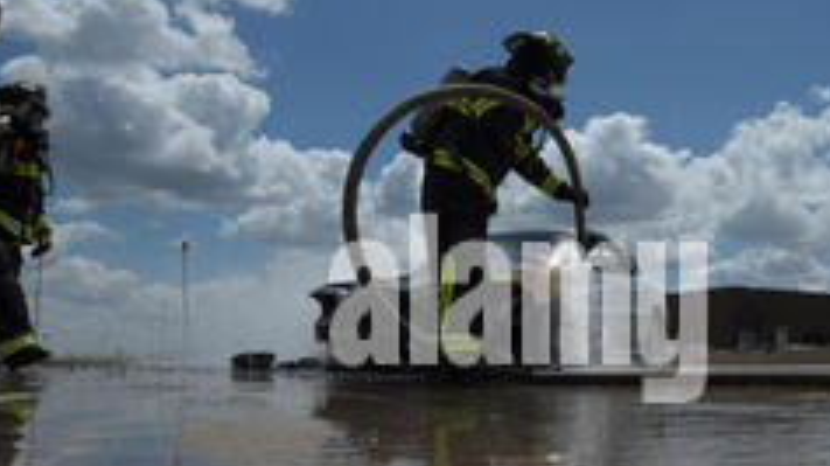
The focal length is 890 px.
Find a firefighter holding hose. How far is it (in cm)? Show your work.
Location: (488, 152)
Edges: (443, 345), (537, 33)
Span in pixels = √((537 − 443)² + (345 − 33)²) = 326 px
Actual span ≈ 170.3 cm
Depth = focal length × actual span ÷ span in pixels = 890 × 170.3 ÷ 326 = 464.9 cm
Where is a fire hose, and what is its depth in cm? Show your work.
Location: (439, 99)
Edges: (344, 183), (558, 124)
Span in pixels = √((558 − 344)² + (183 − 124)²) = 222 px
Actual span ≈ 106.9 cm
Depth = focal length × actual span ÷ span in pixels = 890 × 106.9 ÷ 222 = 428.6 cm
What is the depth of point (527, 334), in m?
4.986
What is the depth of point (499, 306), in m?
4.821
